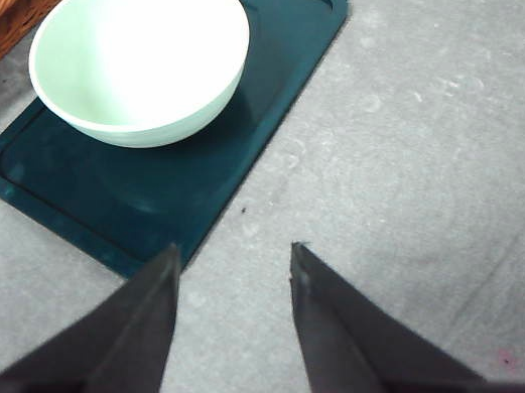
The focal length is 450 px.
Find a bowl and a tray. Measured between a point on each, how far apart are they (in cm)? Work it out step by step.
Bowl: pixel (141, 53), depth ≈ 32.9 cm
Tray: pixel (285, 21), depth ≈ 35.5 cm
Gap across the image ≈ 11.1 cm
Depth gap = 35.5 - 32.9 = 2.6 cm
Straight-line distance = √(gap across the image² + depth gap²) = √(11.1² + 2.6²) = 11.4 cm
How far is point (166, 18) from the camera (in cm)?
32.5
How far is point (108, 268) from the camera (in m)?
0.27
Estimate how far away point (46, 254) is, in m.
0.28
